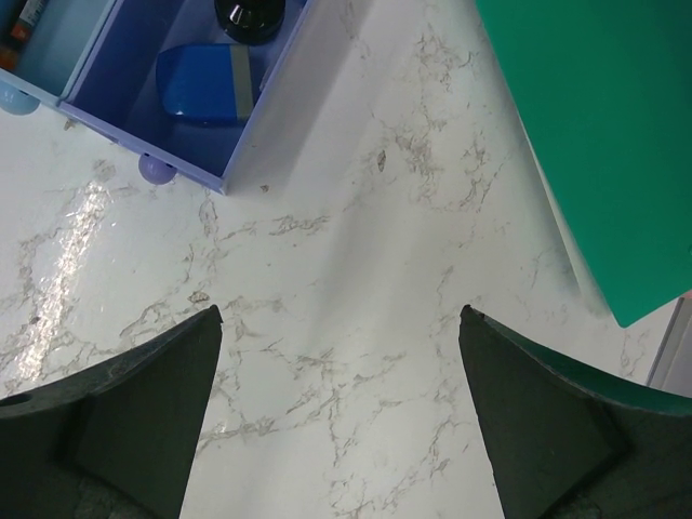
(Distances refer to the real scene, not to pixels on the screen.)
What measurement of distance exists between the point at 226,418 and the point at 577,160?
0.943ft

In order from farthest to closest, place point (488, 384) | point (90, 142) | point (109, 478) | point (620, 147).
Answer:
point (620, 147) > point (90, 142) > point (488, 384) > point (109, 478)

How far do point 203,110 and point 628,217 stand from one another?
0.278 metres

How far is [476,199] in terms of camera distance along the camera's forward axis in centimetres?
30.4

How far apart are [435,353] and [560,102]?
7.41 inches

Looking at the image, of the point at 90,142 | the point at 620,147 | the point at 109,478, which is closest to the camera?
the point at 109,478

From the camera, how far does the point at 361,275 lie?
29.1 centimetres

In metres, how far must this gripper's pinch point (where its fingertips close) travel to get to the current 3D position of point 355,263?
0.142

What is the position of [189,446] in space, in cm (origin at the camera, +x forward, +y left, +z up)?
(11.9, 4.4, -5.3)

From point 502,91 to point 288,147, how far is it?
6.28 inches

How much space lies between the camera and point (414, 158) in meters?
0.292

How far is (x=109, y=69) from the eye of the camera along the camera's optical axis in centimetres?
19.6

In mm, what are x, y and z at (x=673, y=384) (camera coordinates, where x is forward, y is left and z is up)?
(357, -281, -106)

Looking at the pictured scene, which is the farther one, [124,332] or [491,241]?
[491,241]

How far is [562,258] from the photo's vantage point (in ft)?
1.054

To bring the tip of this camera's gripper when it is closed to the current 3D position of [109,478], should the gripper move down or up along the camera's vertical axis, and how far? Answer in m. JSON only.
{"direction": "down", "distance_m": 0.020}

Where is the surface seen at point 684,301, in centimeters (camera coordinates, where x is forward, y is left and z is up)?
(35.0, -28.5, -3.4)

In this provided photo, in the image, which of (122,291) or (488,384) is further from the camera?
(122,291)

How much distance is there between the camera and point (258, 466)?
287 mm

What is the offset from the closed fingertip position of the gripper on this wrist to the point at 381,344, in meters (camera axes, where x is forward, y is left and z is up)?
(0.149, -0.028, -0.038)

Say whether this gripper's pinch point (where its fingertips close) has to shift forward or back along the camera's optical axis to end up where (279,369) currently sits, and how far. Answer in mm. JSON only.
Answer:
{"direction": "forward", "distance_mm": 136}

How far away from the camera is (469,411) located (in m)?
0.315

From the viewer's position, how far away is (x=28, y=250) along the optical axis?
249 millimetres

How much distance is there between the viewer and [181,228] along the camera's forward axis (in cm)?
26.6

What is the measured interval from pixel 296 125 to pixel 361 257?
0.097 metres

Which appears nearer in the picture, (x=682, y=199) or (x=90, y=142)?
(x=90, y=142)

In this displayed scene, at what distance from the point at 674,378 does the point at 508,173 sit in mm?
235
